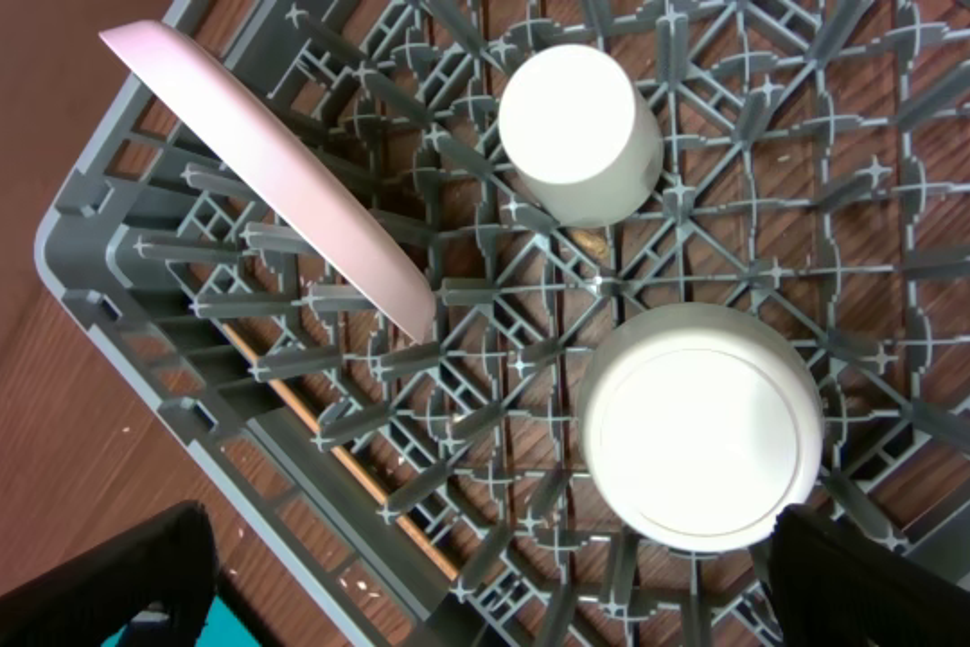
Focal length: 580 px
Operator: Moving sideways, through which edge could the dish rack near (881, 241) leave the frame only after the longer trip: right or left?
Robot: left
Operator: If air were blown at the dish rack near (881, 241) from the photo's middle outward, which way would the dish rack near (881, 241) be pushed, right or left?
Robot: right
